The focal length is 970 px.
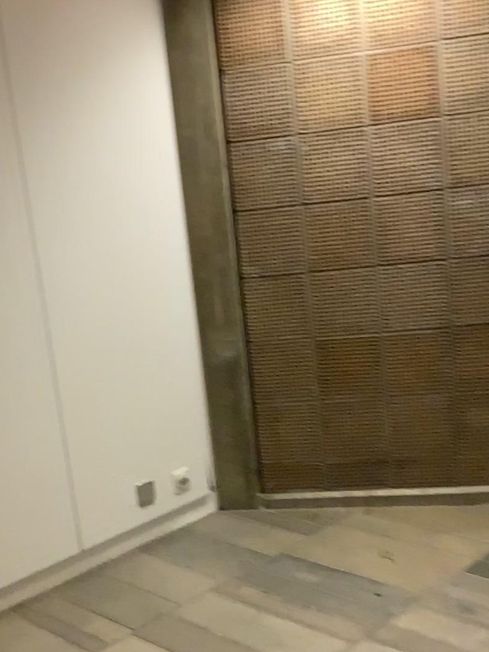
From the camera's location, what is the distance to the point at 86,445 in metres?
3.44

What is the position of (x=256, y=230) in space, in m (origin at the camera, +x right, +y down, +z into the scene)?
(0.04, -0.36, 3.71)

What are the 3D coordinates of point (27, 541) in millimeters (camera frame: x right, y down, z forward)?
(-746, 741, 3278)

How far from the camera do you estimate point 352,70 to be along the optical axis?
3.55 meters

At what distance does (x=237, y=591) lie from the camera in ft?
10.6

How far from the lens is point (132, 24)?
351 cm

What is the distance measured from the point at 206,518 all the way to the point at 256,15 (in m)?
1.91

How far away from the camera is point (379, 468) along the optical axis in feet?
12.6

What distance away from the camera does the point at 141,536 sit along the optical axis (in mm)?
3626

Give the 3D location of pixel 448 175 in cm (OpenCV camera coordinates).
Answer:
(73, -54, 358)

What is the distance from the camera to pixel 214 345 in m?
3.80

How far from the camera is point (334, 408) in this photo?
381cm

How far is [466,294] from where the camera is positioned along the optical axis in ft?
12.0

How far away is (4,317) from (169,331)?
0.72 metres

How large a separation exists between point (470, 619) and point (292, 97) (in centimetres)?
190
